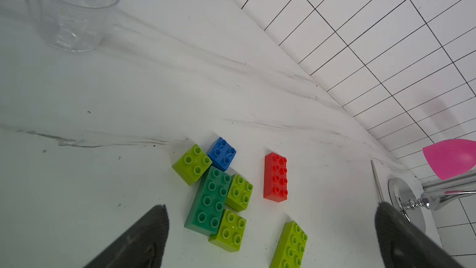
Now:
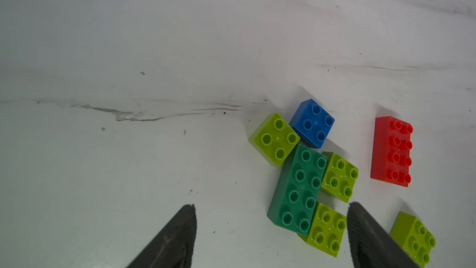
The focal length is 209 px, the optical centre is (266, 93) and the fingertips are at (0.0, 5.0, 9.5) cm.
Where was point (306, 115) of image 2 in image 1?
[216, 146]
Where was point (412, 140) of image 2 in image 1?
[287, 167]
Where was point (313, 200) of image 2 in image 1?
[221, 204]
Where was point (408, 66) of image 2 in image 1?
[284, 125]
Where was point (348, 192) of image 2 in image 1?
[246, 199]
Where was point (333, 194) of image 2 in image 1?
[235, 201]
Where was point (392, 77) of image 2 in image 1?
[274, 131]
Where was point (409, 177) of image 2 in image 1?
[286, 191]
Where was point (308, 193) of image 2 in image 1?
[217, 200]
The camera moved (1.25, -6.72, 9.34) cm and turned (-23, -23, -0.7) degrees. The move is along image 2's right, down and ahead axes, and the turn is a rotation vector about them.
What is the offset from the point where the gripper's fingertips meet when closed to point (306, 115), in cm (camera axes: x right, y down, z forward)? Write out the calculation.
Match in image 1: (216, 146)
Lens distortion: small
With the camera's turn undone = (216, 146) rotated by (23, 23, 0.7) degrees = (302, 59)
Disparity in y = 59 - 115 = -56 px
Pixels from centre = 59 - 93 = -34 px
Depth = (focal length * move down - pixels from centre * move ahead) / disparity = (209 * (-6.72) - (-34) * 9.34) / (-56) = (-1404.48 - (-317.56)) / (-56) = -1086.92 / (-56) = 19.4 cm
Right of the camera = (x - centre x) * depth / focal length = (306 - 266) * 19.4 / 209 = 3.7 cm
Down from the camera = (y - centre y) * depth / focal length = (115 - 93) * 19.4 / 209 = 2.0 cm
Offset = (right, down, depth) - fingertips = (3.7, 2.0, 19.4) - (0.0, 5.0, 9.5) = (3.7, -3.0, 9.9) cm
Between the fingers? no
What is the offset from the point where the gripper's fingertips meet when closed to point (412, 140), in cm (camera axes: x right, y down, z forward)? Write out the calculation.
Match in image 1: (287, 167)
Lens distortion: small, but non-square pixels can throw off triangulation
Depth by eye ≈ 25.0 cm
Right of the camera ≈ 17.4 cm
Down from the camera ≈ 5.3 cm
Offset = (right, down, depth) - fingertips = (17.4, 5.3, 25.0) - (0.0, 5.0, 9.5) = (17.4, 0.3, 15.5) cm
Between the fingers? no
